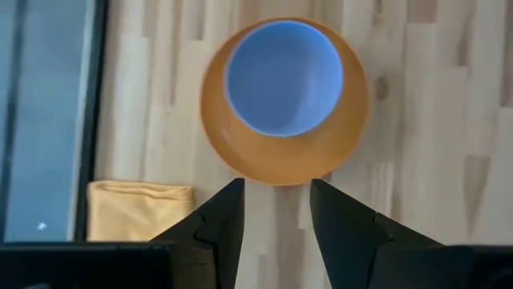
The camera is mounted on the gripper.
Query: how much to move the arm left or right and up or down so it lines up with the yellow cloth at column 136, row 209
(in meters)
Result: 0.211 meters left, then 0.185 meters down
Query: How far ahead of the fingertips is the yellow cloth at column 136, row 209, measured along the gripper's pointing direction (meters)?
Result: 0.267 meters
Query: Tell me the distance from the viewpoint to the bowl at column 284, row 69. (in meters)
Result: 0.376 meters
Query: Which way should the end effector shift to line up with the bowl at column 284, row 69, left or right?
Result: right
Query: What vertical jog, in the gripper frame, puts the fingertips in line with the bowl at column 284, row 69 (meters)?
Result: 0.033 meters up
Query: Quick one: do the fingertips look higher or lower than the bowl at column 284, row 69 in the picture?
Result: lower
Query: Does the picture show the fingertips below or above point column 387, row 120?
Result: below
